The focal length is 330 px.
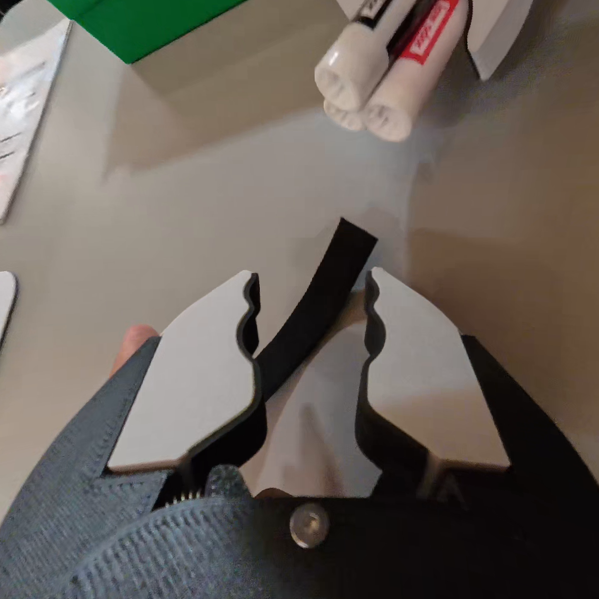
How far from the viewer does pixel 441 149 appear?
0.551 ft

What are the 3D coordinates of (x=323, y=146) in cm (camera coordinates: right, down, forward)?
(1.6, -9.4, 20.3)

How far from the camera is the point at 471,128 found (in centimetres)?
16.3

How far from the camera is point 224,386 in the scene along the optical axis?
0.258ft

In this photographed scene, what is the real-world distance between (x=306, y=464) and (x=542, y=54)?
0.754 feet

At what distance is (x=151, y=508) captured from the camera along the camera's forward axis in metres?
0.057

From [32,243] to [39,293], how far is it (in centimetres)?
6.2

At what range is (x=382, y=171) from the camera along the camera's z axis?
18.0 centimetres

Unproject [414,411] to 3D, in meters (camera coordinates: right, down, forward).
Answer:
(0.025, 0.024, 0.071)

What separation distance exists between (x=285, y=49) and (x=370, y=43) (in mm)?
180

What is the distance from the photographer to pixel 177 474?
0.063m

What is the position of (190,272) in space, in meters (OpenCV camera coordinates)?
(-0.071, -0.018, 0.225)

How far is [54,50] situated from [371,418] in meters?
0.579

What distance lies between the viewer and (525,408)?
70 mm

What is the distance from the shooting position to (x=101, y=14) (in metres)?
0.287

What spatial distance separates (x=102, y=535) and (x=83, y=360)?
23.1 cm

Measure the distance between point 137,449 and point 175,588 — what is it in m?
0.028

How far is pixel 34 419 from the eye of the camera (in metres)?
0.255
